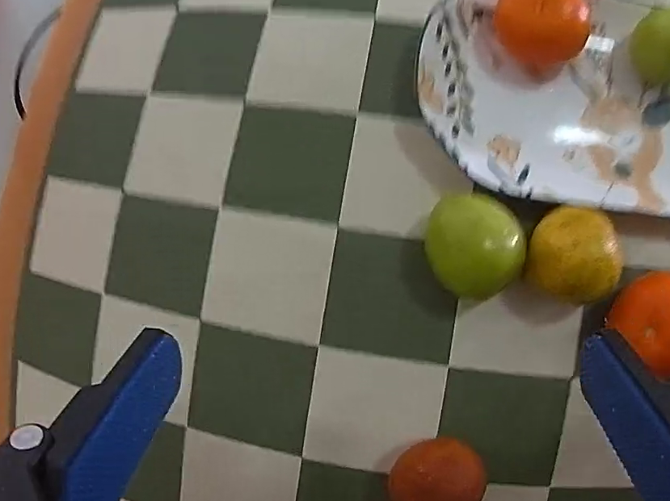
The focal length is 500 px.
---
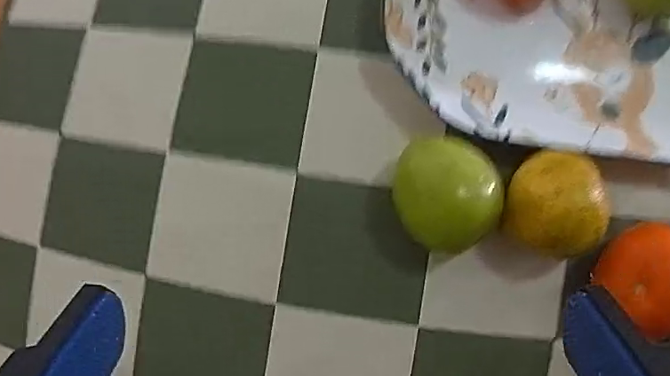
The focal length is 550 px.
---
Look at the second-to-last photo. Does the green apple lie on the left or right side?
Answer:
right
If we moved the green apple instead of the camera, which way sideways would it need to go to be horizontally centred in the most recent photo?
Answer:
left
